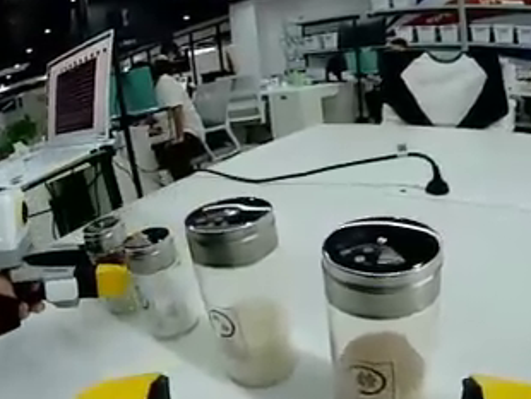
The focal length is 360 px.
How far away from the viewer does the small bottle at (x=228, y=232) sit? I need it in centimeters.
18.7 centimeters
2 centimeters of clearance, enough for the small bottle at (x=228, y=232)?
No
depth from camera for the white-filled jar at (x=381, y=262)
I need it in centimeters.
14.2 centimeters
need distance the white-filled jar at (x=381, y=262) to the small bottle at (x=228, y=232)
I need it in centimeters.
8.5 centimeters
